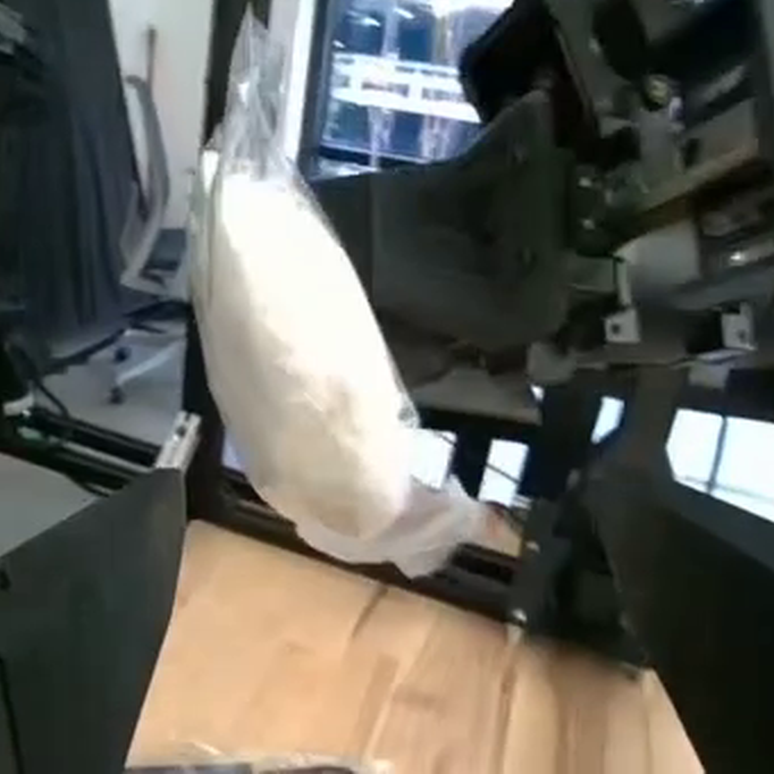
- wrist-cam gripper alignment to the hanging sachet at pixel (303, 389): Left by 16 millimetres, up by 10 millimetres
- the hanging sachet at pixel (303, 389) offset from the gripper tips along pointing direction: 16 millimetres
